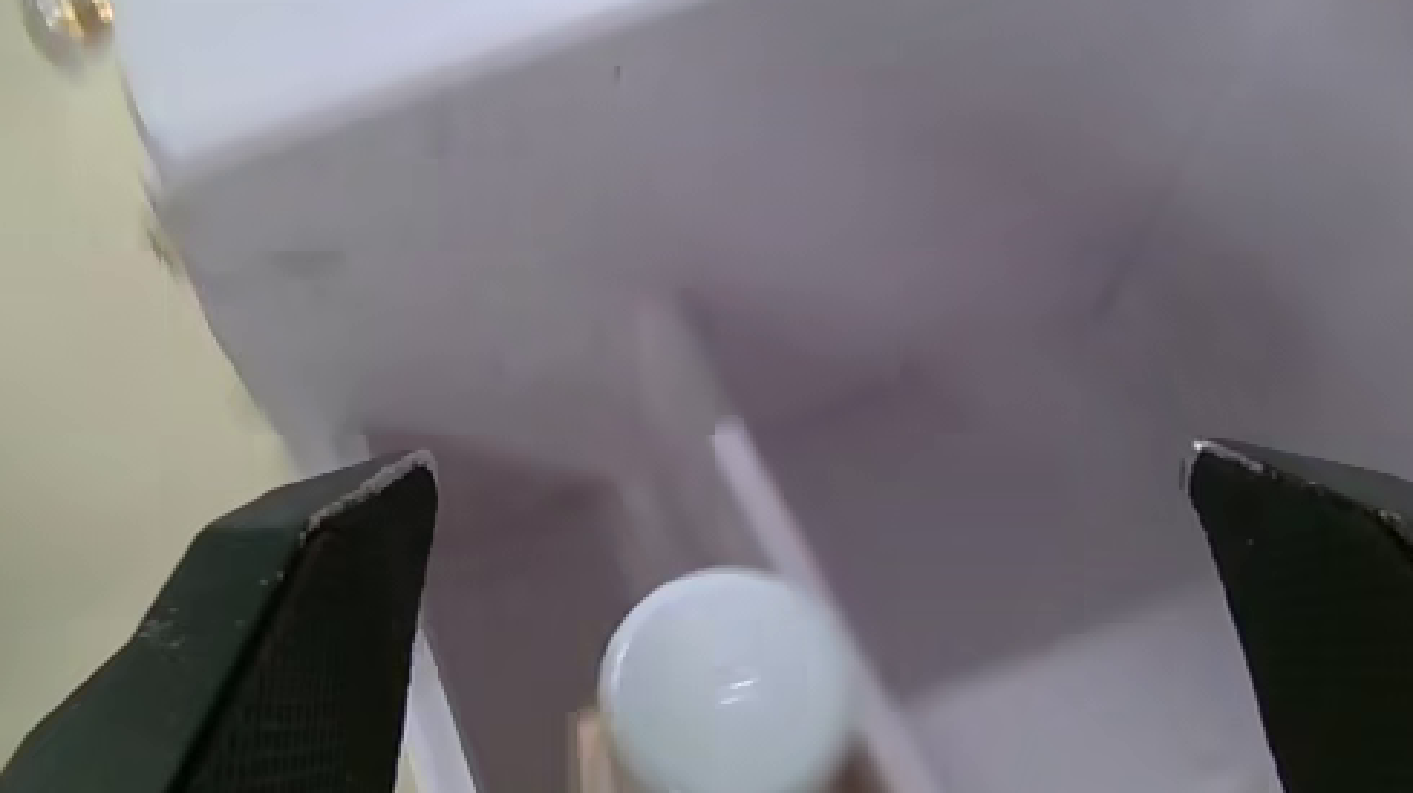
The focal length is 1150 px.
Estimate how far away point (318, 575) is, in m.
0.074
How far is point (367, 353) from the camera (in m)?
0.171
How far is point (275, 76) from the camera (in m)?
0.158
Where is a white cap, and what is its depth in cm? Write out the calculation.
Location: (725, 670)
Opposite edges: (601, 696), (849, 696)
Size in pixels = 849 - 601 = 248 px
Real size ≈ 2.5 cm
Distance from the camera = focal length * real size / size in pixels = 1150 * 2.5 / 248 = 11.6 cm
